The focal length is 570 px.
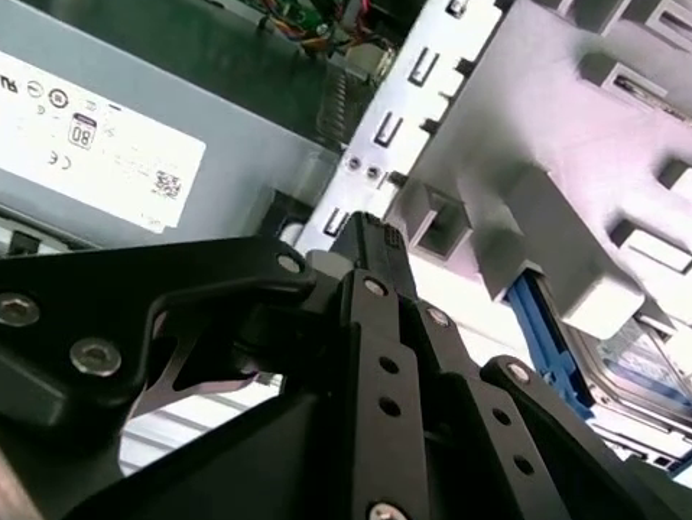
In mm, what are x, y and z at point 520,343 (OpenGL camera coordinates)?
(136, -65, -446)

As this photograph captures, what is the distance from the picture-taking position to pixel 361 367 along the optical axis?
9.0 cm

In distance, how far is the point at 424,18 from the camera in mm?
170

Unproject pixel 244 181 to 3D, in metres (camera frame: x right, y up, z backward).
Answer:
(-0.037, 0.029, -0.212)

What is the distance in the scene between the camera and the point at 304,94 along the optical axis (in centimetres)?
25.0

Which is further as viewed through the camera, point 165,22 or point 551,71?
point 551,71

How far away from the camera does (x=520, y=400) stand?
0.11 metres

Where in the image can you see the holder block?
(571, 256)

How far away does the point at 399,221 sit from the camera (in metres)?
0.39

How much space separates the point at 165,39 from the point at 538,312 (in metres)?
0.24

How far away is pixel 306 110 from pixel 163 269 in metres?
0.15

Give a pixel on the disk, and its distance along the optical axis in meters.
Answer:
(646, 379), 0.309 meters

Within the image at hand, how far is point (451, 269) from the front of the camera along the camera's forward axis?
41.0cm

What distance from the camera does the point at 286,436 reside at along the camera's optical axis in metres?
0.08

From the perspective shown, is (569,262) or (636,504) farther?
(569,262)

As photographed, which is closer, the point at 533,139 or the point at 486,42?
the point at 486,42

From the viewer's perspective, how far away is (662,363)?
1.114ft

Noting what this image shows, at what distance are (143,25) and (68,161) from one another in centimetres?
6.2

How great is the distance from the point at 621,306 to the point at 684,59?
172 millimetres
